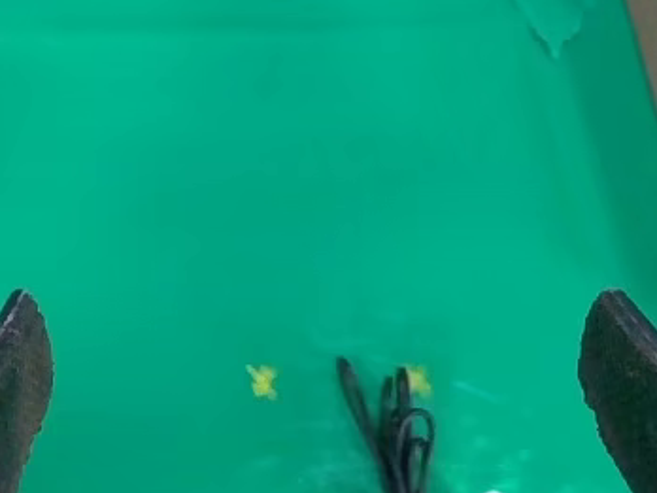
* **the point at (327, 448) distance from viewpoint:** 0.347 m.
* **more distant of the point at (605, 68) / the point at (246, 210):** The point at (605, 68).
* **the point at (370, 291) to the point at (605, 68) dist:** 0.181 m.
* **the point at (221, 95) depth estimate:** 0.392 m.
* **the point at (370, 291) depth (from camera):** 0.375 m.
* **depth at the point at (529, 119):** 0.423 m.
